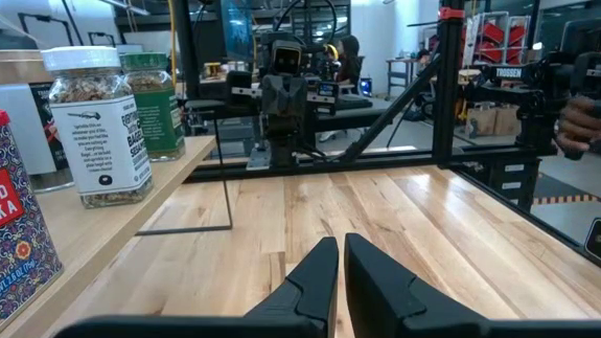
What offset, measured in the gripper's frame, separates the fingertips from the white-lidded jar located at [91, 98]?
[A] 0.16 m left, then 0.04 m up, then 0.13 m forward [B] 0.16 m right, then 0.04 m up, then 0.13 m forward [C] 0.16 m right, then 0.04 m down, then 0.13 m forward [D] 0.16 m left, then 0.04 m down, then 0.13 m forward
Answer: A
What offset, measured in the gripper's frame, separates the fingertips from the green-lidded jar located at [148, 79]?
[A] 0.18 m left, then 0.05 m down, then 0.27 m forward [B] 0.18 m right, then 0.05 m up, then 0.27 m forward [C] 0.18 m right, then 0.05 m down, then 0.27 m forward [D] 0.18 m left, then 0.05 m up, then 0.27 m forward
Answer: D
